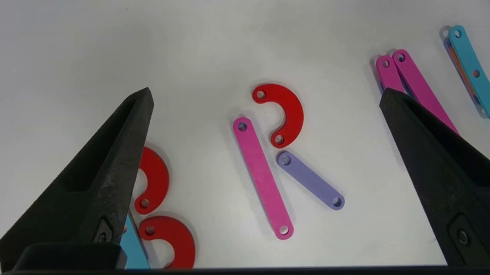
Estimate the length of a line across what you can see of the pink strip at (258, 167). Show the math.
Physical size ≈ 13.1 cm
Edge pixels: (238, 118), (287, 238)
Size in pixels = sqrt((287 - 238)^2 + (238 - 118)^2) = 130 px
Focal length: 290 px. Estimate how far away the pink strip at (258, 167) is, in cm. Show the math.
Depth = focal length * physical size / size in pixels = 290 * 13.1 / 130 = 29.2 cm
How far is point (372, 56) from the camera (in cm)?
33.0
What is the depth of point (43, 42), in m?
0.291
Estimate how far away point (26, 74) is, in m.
0.287
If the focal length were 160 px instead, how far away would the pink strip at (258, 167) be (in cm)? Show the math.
Depth = focal length * physical size / size in pixels = 160 * 13.1 / 130 = 16.1 cm
